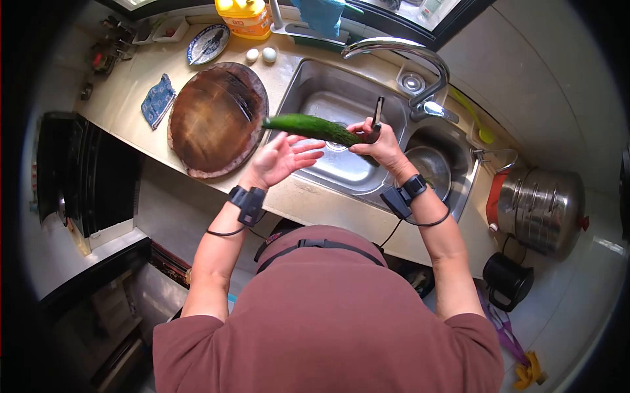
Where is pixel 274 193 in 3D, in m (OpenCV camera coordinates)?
(-0.157, -0.004, 0.583)

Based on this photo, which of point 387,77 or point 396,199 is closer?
point 396,199

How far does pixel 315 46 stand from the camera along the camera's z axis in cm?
54.4

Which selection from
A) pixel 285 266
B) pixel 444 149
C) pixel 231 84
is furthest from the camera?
pixel 444 149

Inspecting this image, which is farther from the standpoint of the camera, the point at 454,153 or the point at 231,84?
the point at 454,153

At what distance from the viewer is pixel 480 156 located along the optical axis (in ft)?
1.871

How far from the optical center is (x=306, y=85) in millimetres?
599

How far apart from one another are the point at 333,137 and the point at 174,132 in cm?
55.0

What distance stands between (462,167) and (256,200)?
0.719 m

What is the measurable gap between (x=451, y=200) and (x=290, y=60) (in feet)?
2.482

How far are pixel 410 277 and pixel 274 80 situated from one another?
1.361 metres

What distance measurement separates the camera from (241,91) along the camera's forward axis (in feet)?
1.622

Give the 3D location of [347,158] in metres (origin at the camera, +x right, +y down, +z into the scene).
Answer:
(0.077, -0.142, 0.770)

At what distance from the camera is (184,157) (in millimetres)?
517

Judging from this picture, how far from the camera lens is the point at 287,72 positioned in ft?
1.730

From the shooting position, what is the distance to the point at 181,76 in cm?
50.2

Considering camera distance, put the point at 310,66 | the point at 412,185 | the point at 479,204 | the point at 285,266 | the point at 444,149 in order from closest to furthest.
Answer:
the point at 285,266, the point at 412,185, the point at 310,66, the point at 479,204, the point at 444,149

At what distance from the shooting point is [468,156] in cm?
61.0

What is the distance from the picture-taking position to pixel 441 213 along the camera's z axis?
347 mm

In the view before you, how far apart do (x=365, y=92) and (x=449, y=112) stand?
0.290 m

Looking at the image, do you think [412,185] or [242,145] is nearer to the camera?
[412,185]

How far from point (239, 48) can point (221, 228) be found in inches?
23.17

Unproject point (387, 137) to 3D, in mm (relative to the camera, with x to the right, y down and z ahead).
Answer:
(117, -113, 377)
